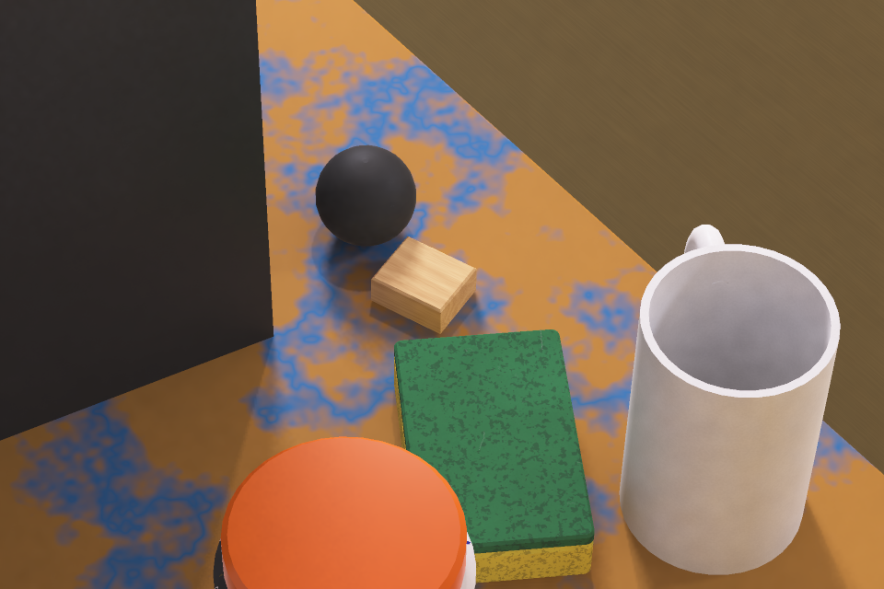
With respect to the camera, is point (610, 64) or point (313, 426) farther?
point (610, 64)

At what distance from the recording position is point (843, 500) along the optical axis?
0.959 m

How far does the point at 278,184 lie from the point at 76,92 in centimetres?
20.4

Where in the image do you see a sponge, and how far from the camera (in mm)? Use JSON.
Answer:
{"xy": [501, 446], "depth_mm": 941}

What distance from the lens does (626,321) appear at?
101.3 centimetres

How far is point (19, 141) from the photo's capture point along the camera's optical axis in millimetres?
864

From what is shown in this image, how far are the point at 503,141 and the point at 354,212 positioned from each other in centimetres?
9.4

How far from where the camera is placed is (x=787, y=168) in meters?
1.380

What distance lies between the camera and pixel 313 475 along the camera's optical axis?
78.1cm

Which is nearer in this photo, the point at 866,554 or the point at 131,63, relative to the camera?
the point at 131,63

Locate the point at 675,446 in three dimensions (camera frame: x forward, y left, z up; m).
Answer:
(0.890, -0.080, -0.052)

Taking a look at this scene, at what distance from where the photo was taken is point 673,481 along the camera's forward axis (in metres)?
0.904

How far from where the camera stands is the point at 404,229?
3.419 ft

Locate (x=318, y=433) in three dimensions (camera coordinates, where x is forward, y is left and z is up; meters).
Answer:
(0.975, 0.046, -0.052)

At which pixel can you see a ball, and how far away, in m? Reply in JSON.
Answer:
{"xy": [366, 195], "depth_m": 1.006}

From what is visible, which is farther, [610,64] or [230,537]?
[610,64]

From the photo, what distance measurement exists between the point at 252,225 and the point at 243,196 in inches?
0.67

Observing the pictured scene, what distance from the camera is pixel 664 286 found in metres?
0.896
